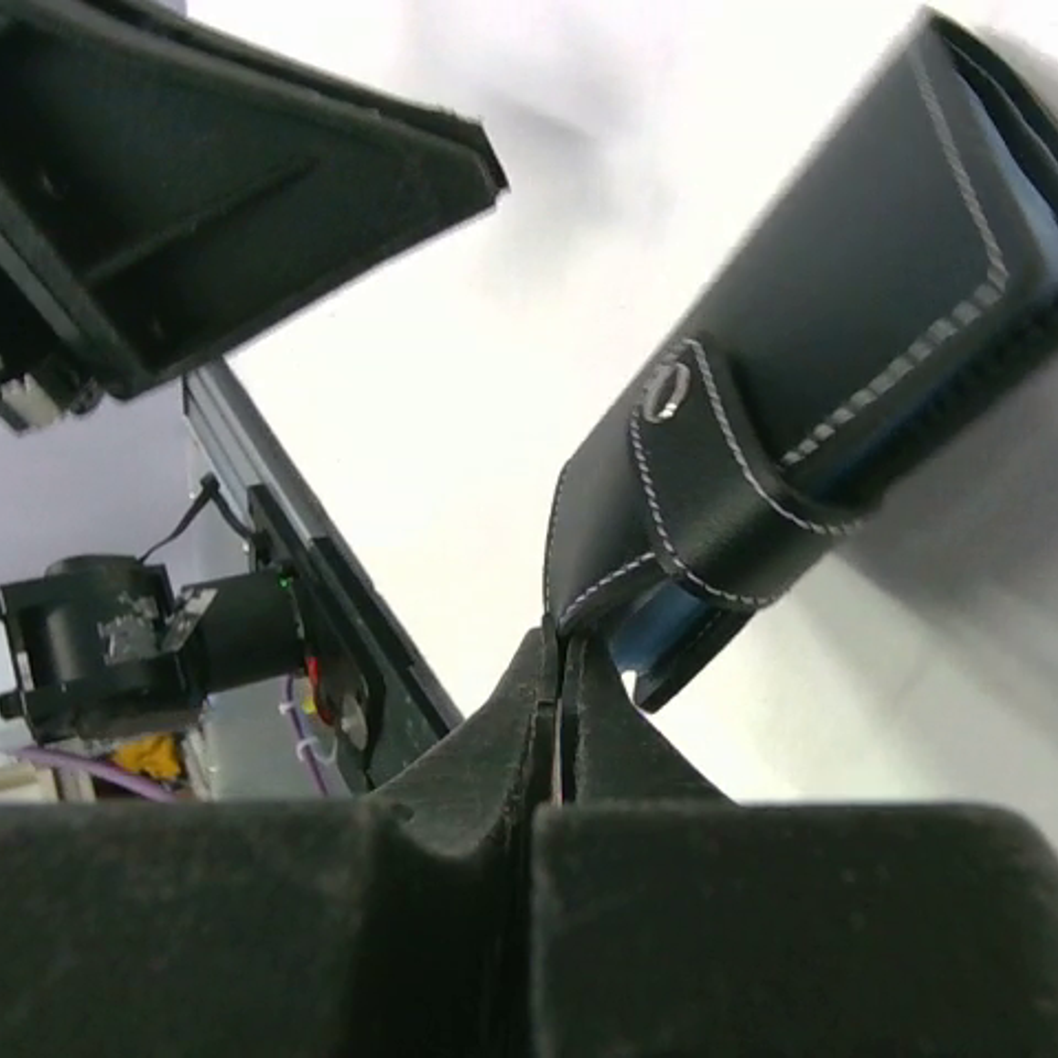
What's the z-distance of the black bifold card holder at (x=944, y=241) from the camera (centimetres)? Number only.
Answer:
10.4
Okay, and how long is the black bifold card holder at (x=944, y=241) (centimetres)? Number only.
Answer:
10.0
